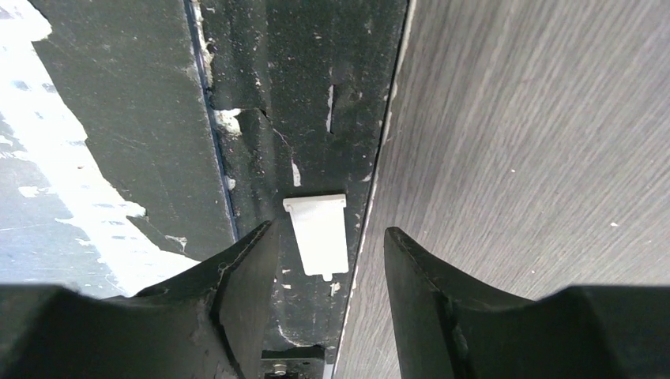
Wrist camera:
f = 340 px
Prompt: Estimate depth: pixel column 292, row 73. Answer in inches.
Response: 4.2 in.

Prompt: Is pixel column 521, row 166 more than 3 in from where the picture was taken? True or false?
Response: True.

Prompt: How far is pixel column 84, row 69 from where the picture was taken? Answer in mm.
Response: 100 mm.

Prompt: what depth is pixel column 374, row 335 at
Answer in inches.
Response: 10.2 in.

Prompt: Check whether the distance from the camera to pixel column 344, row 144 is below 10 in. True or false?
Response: True.

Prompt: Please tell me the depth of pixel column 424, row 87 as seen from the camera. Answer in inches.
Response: 4.5 in.

